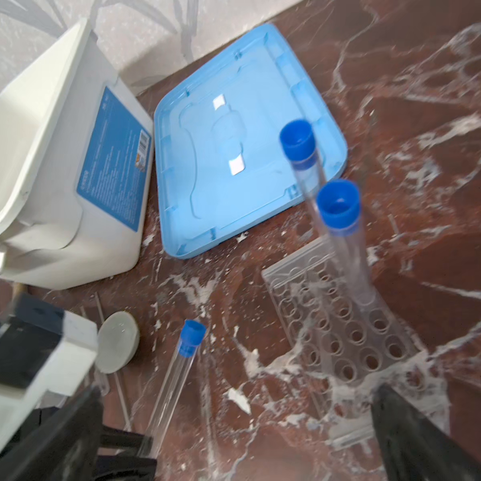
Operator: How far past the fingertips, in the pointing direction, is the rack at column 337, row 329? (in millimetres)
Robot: 115
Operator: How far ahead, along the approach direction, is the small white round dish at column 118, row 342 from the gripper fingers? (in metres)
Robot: 0.184
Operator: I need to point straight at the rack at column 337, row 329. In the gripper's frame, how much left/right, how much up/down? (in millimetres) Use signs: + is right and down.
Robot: 92, 81
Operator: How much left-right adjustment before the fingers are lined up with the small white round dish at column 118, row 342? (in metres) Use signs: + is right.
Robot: -0.137
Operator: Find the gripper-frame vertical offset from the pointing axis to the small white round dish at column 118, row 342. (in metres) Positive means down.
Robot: 0.163
